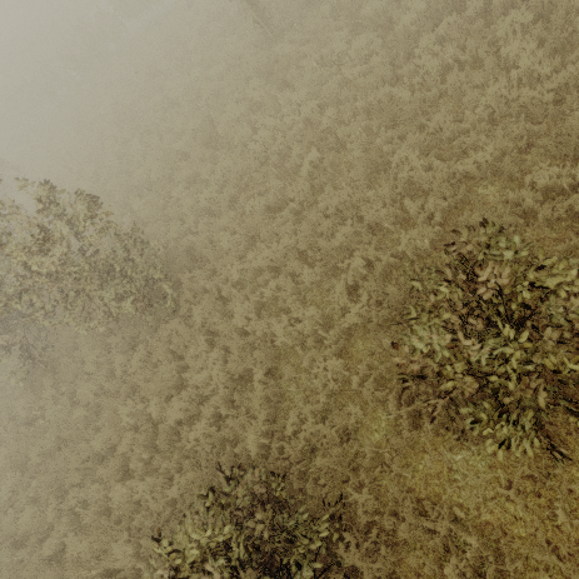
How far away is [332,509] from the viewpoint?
5.04 meters

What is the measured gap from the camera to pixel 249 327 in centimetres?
777

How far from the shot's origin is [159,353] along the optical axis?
9.33m

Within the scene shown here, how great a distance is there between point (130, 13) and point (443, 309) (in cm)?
2530

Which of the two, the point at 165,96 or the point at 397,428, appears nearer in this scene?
the point at 397,428

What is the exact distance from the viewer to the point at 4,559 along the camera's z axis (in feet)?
29.9

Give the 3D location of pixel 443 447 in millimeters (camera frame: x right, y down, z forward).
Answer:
(2071, 2098, 5345)

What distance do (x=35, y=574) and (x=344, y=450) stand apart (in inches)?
301

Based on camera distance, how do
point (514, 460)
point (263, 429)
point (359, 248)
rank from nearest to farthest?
point (514, 460) → point (263, 429) → point (359, 248)

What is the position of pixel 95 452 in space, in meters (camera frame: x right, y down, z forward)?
(-4.25, 3.56, 9.16)

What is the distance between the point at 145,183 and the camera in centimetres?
1304

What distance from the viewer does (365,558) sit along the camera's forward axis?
5.02 meters

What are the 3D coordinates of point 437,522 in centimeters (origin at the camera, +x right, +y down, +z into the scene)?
(187, 293, 508)

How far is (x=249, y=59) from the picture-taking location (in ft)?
38.8

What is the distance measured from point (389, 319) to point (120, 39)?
23.3 meters

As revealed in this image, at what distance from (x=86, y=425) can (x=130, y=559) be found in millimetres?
3468

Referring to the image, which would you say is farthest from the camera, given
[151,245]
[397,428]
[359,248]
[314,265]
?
[151,245]

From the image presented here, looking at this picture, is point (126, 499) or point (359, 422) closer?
point (359, 422)

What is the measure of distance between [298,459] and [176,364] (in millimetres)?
3614

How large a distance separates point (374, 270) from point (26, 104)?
1078 inches

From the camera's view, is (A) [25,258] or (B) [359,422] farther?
(A) [25,258]

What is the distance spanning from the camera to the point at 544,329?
3.61m

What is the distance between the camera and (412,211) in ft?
21.9
